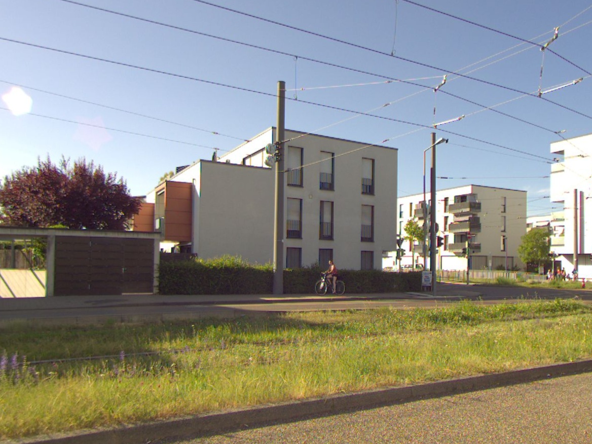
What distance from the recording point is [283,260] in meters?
28.9

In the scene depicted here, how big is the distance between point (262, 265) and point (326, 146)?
10090 millimetres

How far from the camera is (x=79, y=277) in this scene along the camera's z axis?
20.2m

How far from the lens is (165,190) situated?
88.4ft

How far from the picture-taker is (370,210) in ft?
107

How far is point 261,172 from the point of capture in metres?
28.5

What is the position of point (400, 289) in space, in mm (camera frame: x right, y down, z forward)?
(5860, 3616, 27762)

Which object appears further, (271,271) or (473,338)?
(271,271)

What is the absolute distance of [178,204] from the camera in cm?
2723

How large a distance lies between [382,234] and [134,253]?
17.2 metres

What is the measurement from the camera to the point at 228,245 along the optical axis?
2719cm

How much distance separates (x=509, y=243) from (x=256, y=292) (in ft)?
215

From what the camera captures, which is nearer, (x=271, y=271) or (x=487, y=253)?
(x=271, y=271)

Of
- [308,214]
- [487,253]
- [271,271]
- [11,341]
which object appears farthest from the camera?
[487,253]

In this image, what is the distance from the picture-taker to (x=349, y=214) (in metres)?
31.5

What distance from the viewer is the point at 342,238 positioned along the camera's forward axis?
3115 cm

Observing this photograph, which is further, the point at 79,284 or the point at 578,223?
the point at 578,223

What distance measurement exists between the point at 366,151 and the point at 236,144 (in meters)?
8.63

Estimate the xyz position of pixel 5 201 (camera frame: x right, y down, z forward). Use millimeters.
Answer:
(-17472, -1136, 30424)

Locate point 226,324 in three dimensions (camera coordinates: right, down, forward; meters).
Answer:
(-1.55, 2.21, 11.14)

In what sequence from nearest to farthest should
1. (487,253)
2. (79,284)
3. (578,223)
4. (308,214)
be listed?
(79,284) < (308,214) < (578,223) < (487,253)

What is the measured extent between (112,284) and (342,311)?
444 inches

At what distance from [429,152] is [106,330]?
2724 cm
